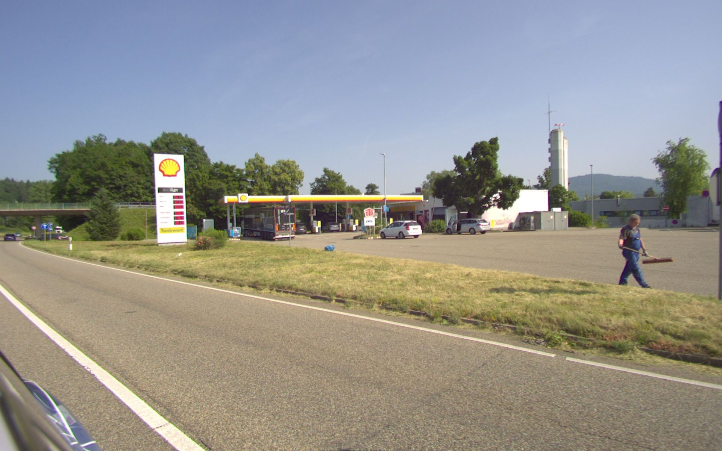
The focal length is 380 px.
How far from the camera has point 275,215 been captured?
4278 cm

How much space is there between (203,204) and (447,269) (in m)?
72.3

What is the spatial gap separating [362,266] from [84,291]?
7024 millimetres

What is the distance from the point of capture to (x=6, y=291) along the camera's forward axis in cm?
882

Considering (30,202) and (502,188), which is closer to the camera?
(502,188)

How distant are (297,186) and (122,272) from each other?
6688 cm

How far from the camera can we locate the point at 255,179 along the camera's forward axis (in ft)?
248

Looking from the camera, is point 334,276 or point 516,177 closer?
point 334,276

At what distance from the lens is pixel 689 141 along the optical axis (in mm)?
65284

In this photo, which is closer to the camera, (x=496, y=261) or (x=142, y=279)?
(x=142, y=279)

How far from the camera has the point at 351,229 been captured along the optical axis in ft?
195

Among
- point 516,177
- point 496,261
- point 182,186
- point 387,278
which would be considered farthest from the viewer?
point 516,177

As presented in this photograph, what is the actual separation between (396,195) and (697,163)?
5161 centimetres

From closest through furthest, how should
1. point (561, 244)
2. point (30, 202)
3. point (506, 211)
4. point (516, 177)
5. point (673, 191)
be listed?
point (561, 244) < point (516, 177) < point (506, 211) < point (673, 191) < point (30, 202)

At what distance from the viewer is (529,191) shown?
4650cm

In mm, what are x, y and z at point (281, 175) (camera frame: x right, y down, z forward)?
(-14818, -9390, 74899)

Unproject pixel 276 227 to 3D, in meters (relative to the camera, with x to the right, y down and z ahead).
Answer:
(-9.04, 0.34, 43.32)

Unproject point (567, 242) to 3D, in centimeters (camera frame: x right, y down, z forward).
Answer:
(1147, 97, 2034)

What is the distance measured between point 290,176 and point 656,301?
76357 millimetres

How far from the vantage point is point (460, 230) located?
3572 cm

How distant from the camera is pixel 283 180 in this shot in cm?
7515

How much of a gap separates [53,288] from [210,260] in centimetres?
504

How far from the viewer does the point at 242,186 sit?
74.4 m
